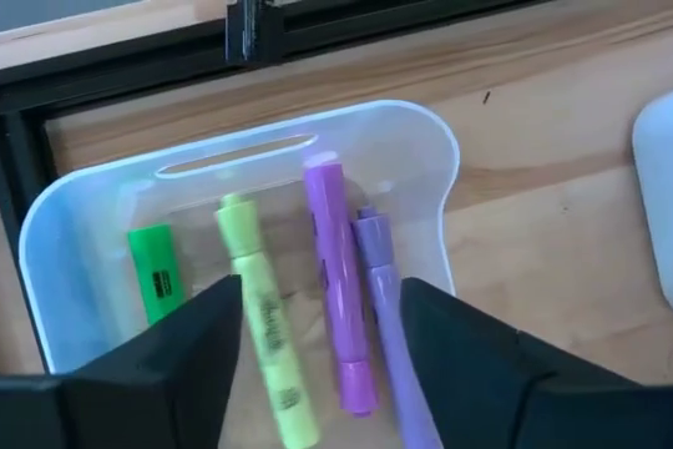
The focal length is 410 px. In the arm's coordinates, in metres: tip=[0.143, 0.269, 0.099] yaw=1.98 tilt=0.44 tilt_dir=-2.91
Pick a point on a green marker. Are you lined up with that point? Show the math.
Green marker: pixel (236, 216)
Where the gripper would land: (299, 283)
Error right in the image ≈ -0.030 m
Error up in the image ≈ 0.032 m
Image right, in the arm's axes = (cos(yaw), sin(yaw)) = (cos(1.98), sin(1.98)) = (-0.398, 0.917)
Image up, in the arm's axes = (-sin(yaw), cos(yaw)) = (-0.917, -0.398)
Move = error right × image right + error up × image up = -0.030 × (-0.398, 0.917) + 0.032 × (-0.917, -0.398) = (-0.017, -0.040) m
Goal = tip + move = (0.143, 0.269) + (-0.017, -0.040) = (0.126, 0.229) m
Distance to move = √((-0.017)² + (-0.040)²) = 0.043 m
Lined up (within 0.02 m)? 0.043 ≥ 0.02, so no
